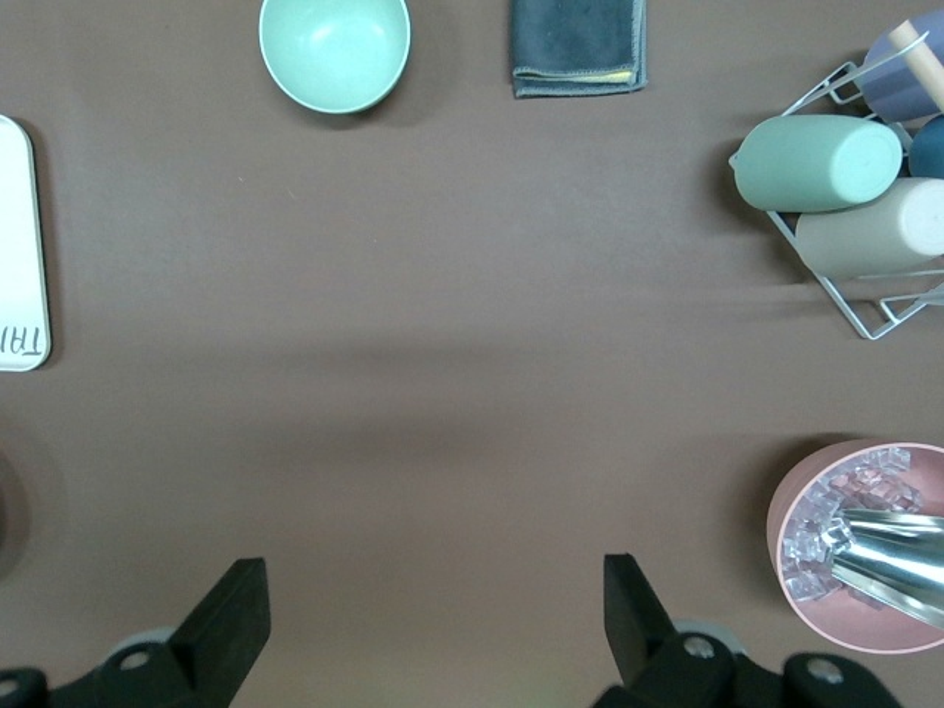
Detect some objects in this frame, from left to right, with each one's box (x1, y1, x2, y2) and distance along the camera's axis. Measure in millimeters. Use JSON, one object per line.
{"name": "white tray", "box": [0, 115, 50, 372], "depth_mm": 614}
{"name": "mint green bowl", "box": [260, 0, 410, 114], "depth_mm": 543}
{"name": "blue folded cloth", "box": [510, 0, 648, 97], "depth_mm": 528}
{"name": "mint green cup", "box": [733, 115, 903, 212], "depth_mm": 432}
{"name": "pink bowl", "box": [767, 440, 944, 653], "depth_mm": 534}
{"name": "white wire rack", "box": [767, 32, 944, 341], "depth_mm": 551}
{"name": "white cup", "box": [795, 178, 944, 279], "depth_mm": 396}
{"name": "metal ice scoop", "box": [832, 509, 944, 628], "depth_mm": 513}

